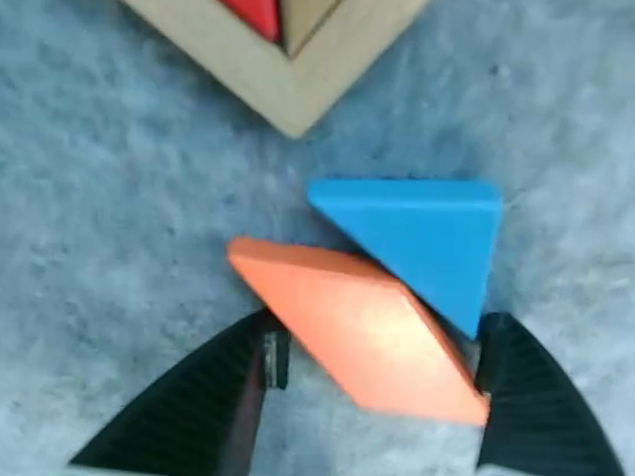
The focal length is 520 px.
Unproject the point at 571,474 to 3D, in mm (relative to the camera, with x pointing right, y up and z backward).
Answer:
(37, -35, -77)

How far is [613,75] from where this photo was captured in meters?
0.09

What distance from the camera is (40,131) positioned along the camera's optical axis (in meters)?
0.10

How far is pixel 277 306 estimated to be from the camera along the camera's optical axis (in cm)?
10.5

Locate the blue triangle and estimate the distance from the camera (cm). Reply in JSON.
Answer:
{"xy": [423, 235], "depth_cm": 9.4}

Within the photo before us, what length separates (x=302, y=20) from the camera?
7.5cm

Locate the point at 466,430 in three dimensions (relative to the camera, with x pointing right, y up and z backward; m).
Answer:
(0.038, -0.050, -0.136)

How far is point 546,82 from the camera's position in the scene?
0.09 m

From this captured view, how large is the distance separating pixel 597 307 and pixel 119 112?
0.10 meters

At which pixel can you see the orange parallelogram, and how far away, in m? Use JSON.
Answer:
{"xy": [365, 332], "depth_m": 0.107}

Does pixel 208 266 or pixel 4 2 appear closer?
pixel 4 2

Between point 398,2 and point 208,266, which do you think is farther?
point 208,266

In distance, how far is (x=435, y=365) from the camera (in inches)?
4.36

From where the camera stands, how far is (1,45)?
3.46 inches

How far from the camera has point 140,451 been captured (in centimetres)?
8.1

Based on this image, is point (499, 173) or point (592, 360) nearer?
point (499, 173)

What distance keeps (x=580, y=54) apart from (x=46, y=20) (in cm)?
8.8

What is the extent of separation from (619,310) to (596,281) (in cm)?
1.0

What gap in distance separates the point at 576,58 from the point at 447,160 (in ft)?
0.09
